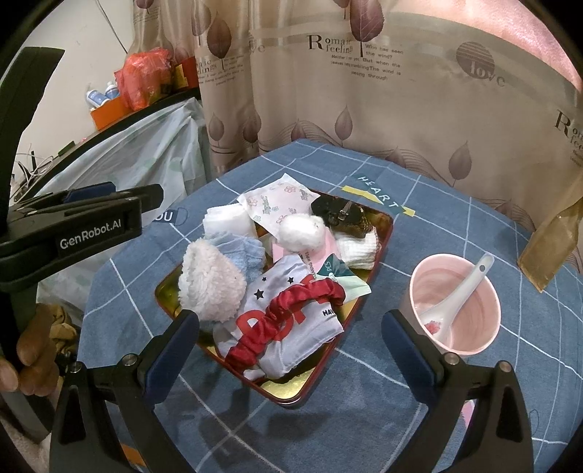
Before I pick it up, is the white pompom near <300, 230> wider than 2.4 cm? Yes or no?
yes

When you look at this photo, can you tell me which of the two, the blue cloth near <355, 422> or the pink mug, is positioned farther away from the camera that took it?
I think the pink mug.

